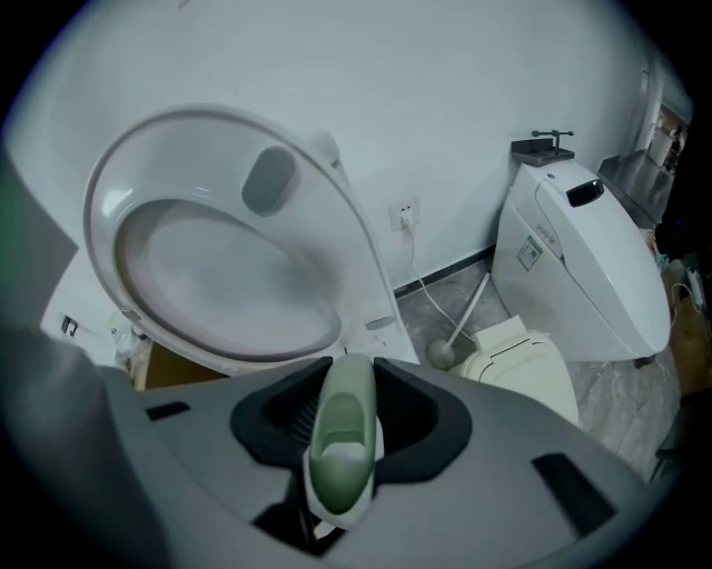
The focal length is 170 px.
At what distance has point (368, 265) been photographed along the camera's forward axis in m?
0.145

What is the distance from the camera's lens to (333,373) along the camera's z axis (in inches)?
3.51

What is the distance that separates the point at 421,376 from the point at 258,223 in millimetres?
130

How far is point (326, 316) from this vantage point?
213 millimetres

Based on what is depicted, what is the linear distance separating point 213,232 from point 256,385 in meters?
0.113

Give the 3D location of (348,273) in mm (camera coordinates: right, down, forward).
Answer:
(-6, -4, 146)

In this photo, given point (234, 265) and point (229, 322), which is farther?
point (229, 322)

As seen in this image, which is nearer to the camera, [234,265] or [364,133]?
[234,265]

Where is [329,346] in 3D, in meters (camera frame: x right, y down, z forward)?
(-0.039, 0.103, 0.244)

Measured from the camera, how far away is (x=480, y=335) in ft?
0.868

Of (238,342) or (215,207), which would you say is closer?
(215,207)

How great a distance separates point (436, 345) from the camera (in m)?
0.573

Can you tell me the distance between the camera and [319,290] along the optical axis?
159 millimetres

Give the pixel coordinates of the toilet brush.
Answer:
[340,450]

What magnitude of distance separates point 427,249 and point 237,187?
1.879 ft

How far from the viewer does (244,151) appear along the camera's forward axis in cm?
6.8

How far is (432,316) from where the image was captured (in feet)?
2.207

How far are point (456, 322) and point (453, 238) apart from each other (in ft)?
1.129
